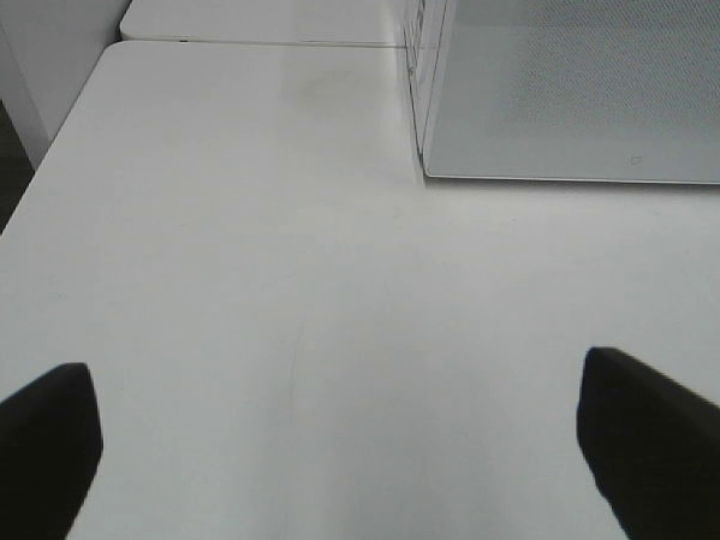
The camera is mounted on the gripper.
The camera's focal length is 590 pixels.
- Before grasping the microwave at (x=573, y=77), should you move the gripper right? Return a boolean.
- True
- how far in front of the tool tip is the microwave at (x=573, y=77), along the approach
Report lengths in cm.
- 35.7 cm.
